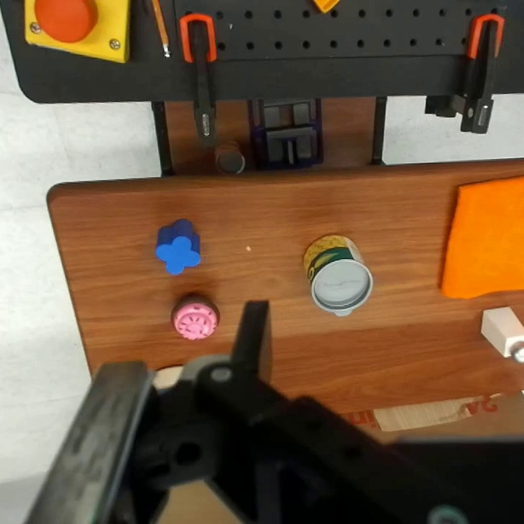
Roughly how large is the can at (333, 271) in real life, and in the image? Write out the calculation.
Physical size ≈ 8.8 cm
Edges: (316, 239), (354, 308)
Apparent size = sqrt((354 - 316)^2 + (308 - 239)^2) = 79 px
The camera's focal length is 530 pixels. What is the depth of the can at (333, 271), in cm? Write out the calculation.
Distance = focal length * physical size / apparent size = 530 * 8.8 / 79 = 59.0 cm
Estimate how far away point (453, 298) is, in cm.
66.7
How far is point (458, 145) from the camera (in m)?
1.381
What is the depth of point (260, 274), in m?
0.594
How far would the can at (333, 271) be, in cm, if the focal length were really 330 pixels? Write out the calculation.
Distance = focal length * physical size / apparent size = 330 * 8.8 / 79 = 36.8 cm
